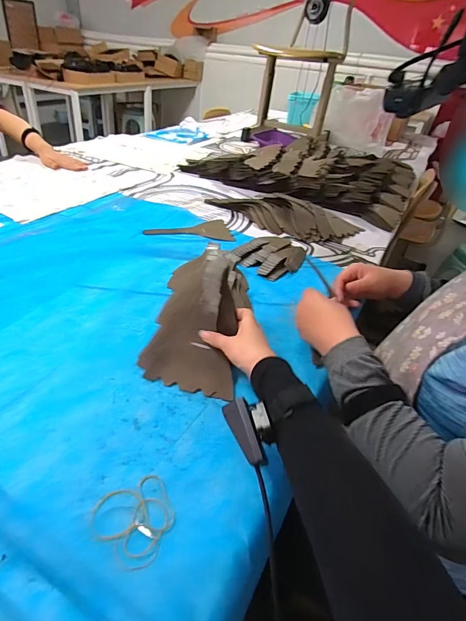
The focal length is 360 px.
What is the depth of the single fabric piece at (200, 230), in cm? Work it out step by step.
Edges: (143, 230), (234, 237)
Actual size ≈ 22.5 cm
Apparent size = √((234 - 143)² + (237 - 230)²) = 91 px
Depth = focal length × actual size / apparent size = 360 × 22.5 / 91 = 89.0 cm
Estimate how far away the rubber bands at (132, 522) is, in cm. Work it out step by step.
Edges: (93, 536), (170, 501)
Actual size ≈ 8.5 cm
Apparent size = √((170 - 93)² + (536 - 501)²) = 85 px
Depth = focal length × actual size / apparent size = 360 × 8.5 / 85 = 36.0 cm
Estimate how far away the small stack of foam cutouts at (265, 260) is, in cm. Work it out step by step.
Edges: (241, 244), (296, 272)
Actual size ≈ 13.5 cm
Apparent size = √((296 - 241)² + (272 - 244)²) = 62 px
Depth = focal length × actual size / apparent size = 360 × 13.5 / 62 = 78.4 cm
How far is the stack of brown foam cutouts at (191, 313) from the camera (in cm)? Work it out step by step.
Edges: (218, 246), (187, 392)
Actual size ≈ 22.1 cm
Apparent size = √((218 - 187)² + (392 - 246)²) = 149 px
Depth = focal length × actual size / apparent size = 360 × 22.1 / 149 = 53.4 cm
